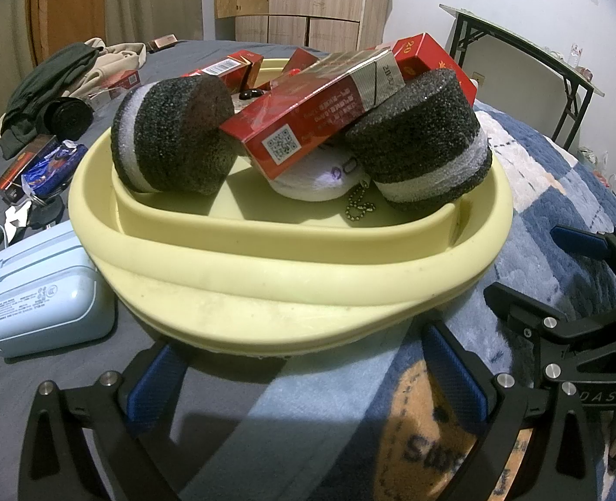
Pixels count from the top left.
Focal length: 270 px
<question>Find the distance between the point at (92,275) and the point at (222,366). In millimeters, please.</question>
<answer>They're about 72 mm apart.</answer>
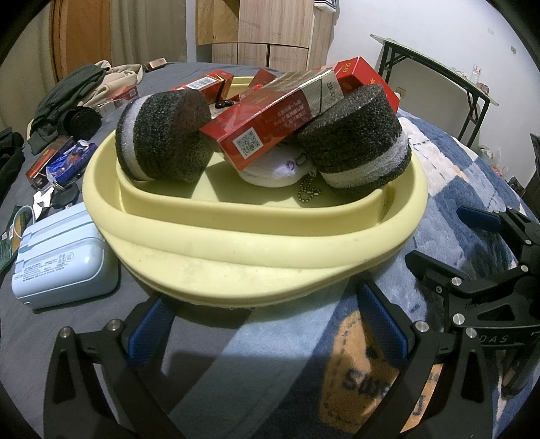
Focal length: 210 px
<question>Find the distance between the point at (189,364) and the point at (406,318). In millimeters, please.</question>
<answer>They're about 103 mm apart.</answer>
